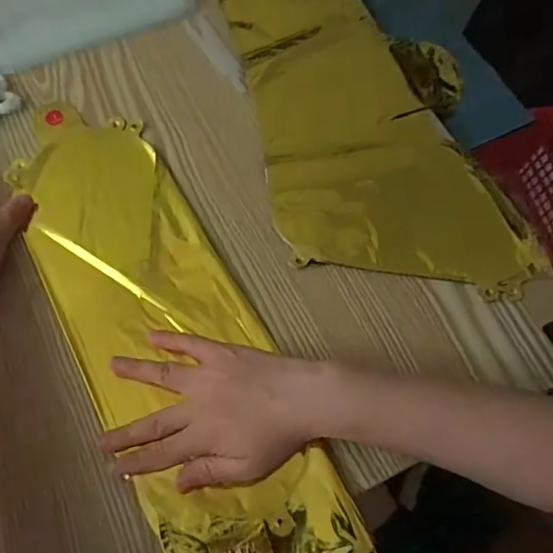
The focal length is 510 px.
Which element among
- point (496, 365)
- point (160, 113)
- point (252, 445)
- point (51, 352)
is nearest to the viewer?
point (252, 445)

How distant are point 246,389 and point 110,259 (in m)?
0.159

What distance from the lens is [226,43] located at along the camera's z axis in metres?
0.504

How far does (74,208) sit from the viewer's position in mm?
420

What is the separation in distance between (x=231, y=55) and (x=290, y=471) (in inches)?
15.15

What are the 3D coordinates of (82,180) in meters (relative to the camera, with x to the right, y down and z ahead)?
(-0.169, -0.083, 0.430)

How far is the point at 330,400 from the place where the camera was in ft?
1.132

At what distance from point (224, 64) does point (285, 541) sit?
417 mm

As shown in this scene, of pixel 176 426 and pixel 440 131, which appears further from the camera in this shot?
pixel 440 131

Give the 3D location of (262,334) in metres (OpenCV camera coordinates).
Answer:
(-0.012, 0.046, 0.398)

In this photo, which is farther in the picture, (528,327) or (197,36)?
(197,36)

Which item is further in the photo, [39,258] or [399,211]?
[399,211]

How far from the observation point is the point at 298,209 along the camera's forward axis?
1.447ft

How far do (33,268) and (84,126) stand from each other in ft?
0.471

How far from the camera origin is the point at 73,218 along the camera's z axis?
1.369ft

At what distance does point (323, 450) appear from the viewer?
36.8 cm

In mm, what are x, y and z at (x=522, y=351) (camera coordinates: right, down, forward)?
(193, 59, 419)

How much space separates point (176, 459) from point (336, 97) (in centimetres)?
35.3

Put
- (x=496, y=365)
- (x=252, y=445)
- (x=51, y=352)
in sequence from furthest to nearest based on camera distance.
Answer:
1. (x=496, y=365)
2. (x=51, y=352)
3. (x=252, y=445)

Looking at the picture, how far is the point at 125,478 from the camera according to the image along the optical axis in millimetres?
346

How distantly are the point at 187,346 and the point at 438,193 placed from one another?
25.3 cm

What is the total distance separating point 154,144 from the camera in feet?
1.480

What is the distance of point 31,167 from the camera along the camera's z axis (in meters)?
0.430
